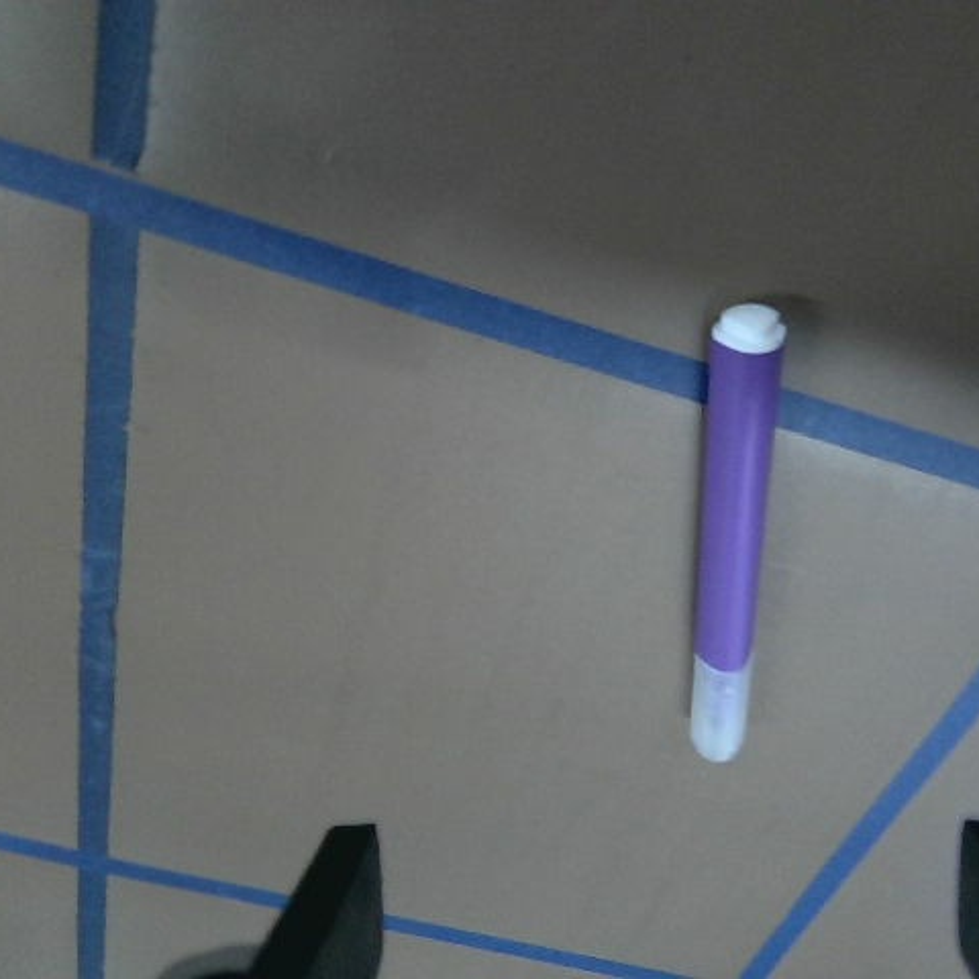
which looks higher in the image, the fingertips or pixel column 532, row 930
The fingertips are higher in the image.
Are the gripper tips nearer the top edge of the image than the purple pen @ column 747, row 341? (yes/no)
No.
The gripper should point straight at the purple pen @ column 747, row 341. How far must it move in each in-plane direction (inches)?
0.7 inches right and 3.3 inches up, roughly.
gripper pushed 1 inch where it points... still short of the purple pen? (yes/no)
Yes
